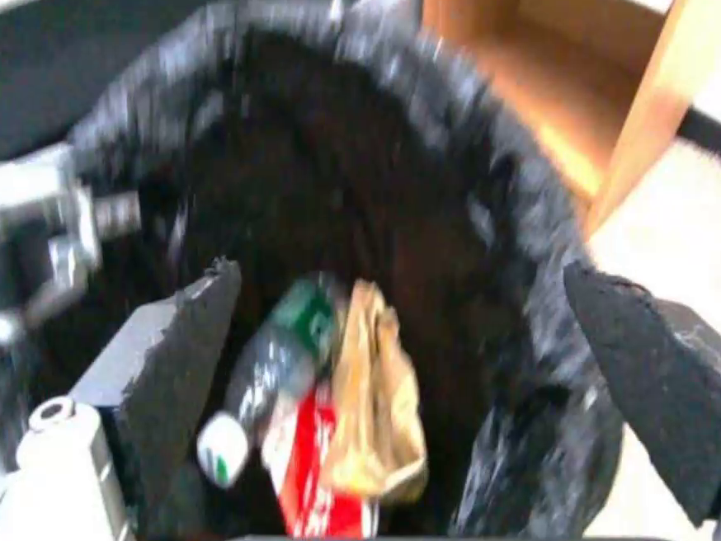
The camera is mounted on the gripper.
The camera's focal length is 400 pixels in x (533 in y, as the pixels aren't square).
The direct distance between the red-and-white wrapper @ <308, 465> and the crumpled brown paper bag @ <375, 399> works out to 6.3 cm.
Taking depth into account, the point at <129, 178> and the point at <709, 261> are 80.2 cm apart.
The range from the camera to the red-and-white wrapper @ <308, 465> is 30.2 cm.
